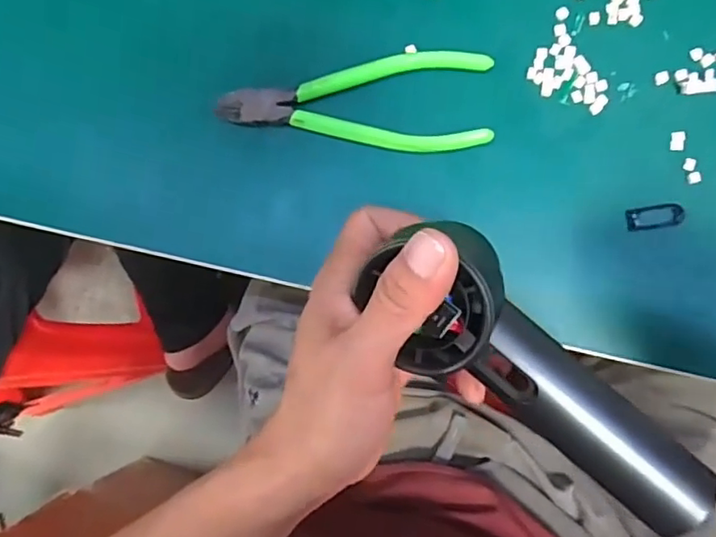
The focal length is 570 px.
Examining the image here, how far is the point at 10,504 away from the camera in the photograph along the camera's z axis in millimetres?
1081

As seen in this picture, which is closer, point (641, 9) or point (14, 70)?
point (641, 9)

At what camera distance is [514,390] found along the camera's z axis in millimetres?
239

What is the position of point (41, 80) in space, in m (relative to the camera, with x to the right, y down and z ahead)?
(-0.272, -0.162, 0.495)

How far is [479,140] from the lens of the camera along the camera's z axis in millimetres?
305

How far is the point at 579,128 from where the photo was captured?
308mm

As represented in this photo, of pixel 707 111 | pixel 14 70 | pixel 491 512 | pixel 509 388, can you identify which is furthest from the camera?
pixel 14 70

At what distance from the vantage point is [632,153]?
0.994ft

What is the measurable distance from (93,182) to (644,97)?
0.480m

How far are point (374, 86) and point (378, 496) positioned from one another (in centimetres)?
27.3

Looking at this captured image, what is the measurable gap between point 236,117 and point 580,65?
0.193 meters

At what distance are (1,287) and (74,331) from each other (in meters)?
0.246

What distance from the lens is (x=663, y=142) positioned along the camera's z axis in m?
0.301

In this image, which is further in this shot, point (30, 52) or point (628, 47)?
point (30, 52)

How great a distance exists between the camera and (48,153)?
0.517 metres

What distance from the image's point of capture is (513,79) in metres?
0.312

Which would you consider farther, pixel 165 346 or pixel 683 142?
pixel 165 346

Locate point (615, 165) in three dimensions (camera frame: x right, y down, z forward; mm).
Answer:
(139, -56, 305)

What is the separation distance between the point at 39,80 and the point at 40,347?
1.319 feet

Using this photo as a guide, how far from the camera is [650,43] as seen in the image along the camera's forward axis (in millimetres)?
304

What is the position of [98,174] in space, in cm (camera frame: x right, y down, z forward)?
(-24.9, -9.1, 55.6)

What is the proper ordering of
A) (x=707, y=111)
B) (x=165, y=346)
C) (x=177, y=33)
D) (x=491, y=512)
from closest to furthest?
(x=707, y=111), (x=491, y=512), (x=177, y=33), (x=165, y=346)

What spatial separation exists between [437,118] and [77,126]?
37.0 cm
